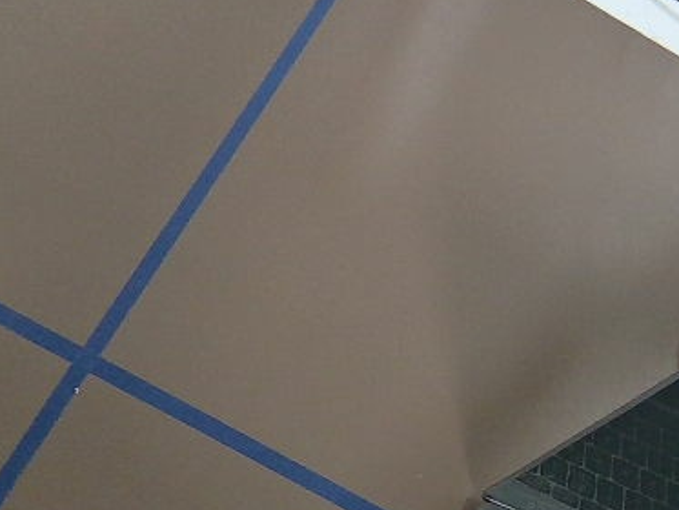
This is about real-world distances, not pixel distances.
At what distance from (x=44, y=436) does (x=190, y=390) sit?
0.077 metres

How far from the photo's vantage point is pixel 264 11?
0.562 metres

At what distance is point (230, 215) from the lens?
1.670ft

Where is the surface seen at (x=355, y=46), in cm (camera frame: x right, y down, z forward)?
(1.1, -13.8, 56.7)

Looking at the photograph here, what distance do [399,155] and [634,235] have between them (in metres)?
0.169

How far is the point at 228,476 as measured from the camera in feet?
1.503

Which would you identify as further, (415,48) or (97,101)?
(415,48)

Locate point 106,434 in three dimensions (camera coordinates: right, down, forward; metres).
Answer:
(-0.123, 0.095, 0.454)

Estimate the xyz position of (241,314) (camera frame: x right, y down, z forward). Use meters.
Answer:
(-0.056, 0.034, 0.490)

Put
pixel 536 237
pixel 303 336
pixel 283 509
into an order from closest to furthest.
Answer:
pixel 283 509
pixel 303 336
pixel 536 237

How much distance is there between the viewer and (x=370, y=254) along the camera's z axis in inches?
20.42

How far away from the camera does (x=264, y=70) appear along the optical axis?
547 mm

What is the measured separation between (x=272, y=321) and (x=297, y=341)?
19 mm

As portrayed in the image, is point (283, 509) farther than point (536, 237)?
No

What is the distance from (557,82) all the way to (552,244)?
12.4cm

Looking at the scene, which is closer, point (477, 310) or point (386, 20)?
point (477, 310)

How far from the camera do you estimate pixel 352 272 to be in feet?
1.680

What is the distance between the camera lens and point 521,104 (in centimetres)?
57.7

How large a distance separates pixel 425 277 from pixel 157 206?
165mm

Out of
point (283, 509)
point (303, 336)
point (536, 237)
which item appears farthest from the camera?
point (536, 237)

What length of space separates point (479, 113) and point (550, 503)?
259 millimetres

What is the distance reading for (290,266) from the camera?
506mm

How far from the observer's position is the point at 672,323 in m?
0.543
